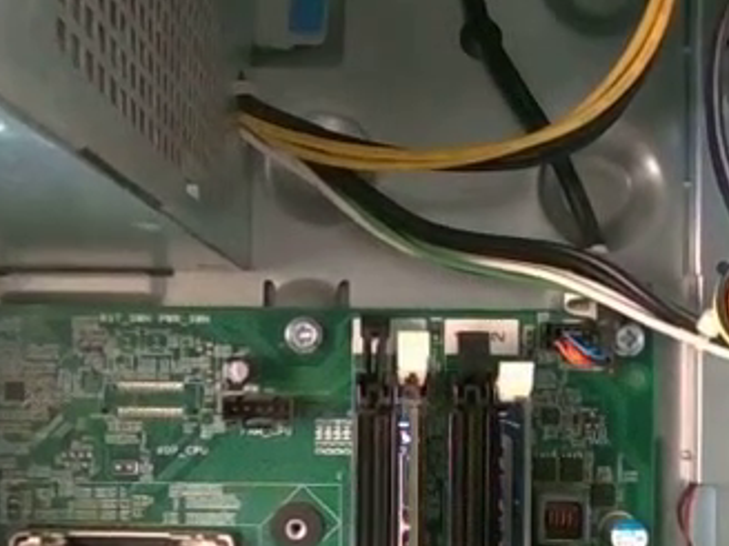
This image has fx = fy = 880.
Input: Work out how far the ram at (418,538) is from the camera's viewpoint.
(1) 3.3 inches
(2) 7.3 inches
(3) 16.1 inches
Output: (2)
Input: I want to know how far the spot at (5,269) is from the camera.
(1) 15.3 inches
(2) 7.8 inches
Output: (2)
Input: what is distance of the board at (141,429) to the camera
(1) 7.7 inches
(2) 16.7 inches
Output: (1)
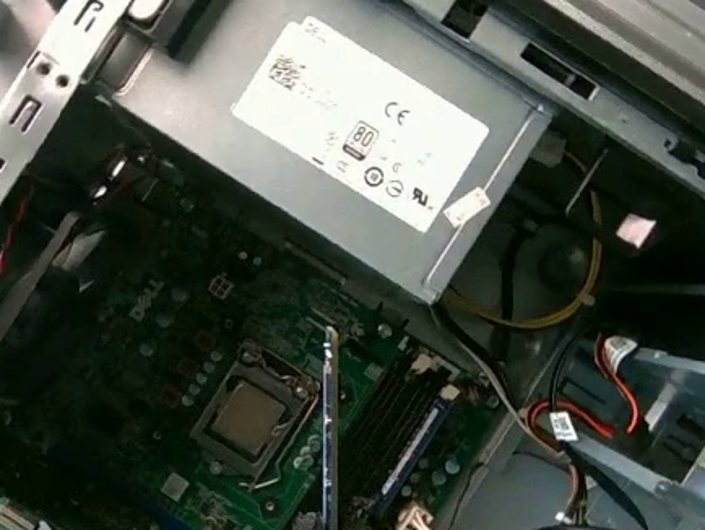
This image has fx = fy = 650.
Input: Work out how far the spot at (47,311) is from the camera's viewpoint.
(1) 15.5 inches
(2) 9.6 inches
Output: (2)
Input: I want to know how far the spot at (575,41) is from the camera.
(1) 4.5 inches
(2) 2.4 inches
(3) 15.9 inches
(4) 8.4 inches
Output: (4)
Input: what is distance of the spot at (246,366) to the camera
(1) 2.9 inches
(2) 6.3 inches
(3) 13.9 inches
(4) 30.2 inches
Output: (3)
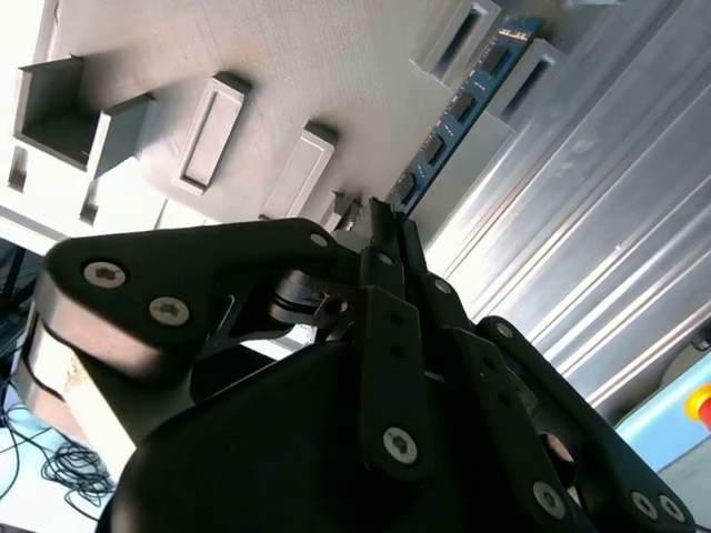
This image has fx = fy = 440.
Input: Work out how far the spot at (309,410) is from the camera's viewpoint.
(1) 2.9 inches
(2) 13.9 inches
(3) 6.3 inches
Output: (1)
Input: I want to know how far the spot at (319,495) is from the camera.
(1) 1.4 inches
(2) 2.4 inches
Output: (2)
Input: what is distance of the slotted blocks at (473,38) to the camera
(1) 43.0 inches
(2) 23.4 inches
(3) 7.0 inches
(4) 12.8 inches
Output: (3)
